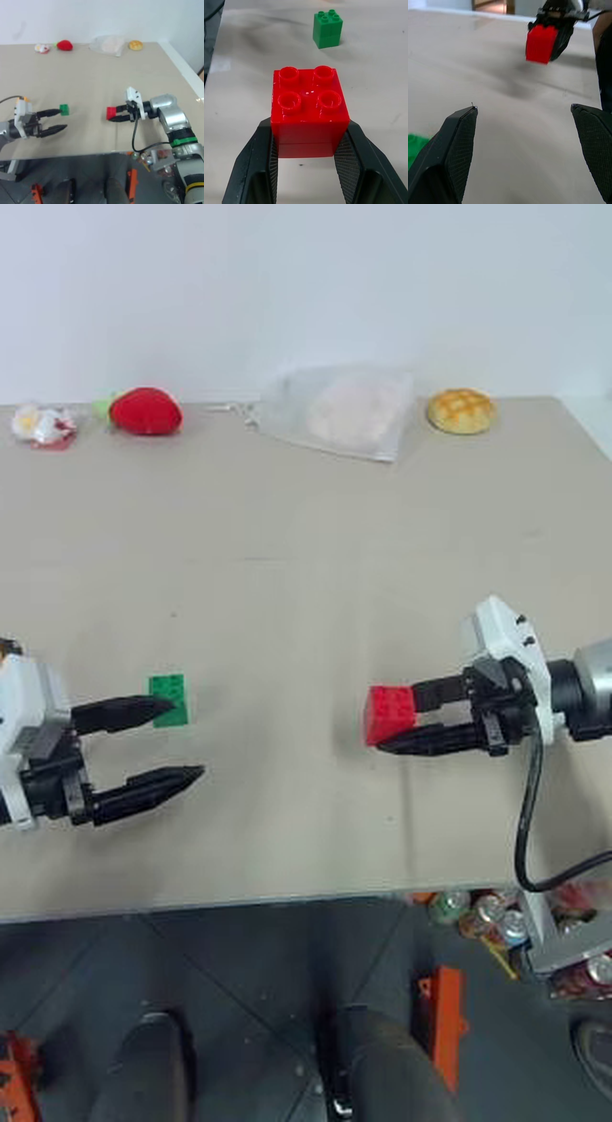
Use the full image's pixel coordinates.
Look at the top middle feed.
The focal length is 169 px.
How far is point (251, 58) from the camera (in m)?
0.237
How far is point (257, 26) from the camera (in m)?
0.291
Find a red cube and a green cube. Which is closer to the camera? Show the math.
Red cube: at (309, 108), depth ~ 6.9 cm
Green cube: at (327, 29), depth ~ 22.0 cm
Compare the depths: 6.9 < 22.0
Answer: red cube
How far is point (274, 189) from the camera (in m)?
0.070
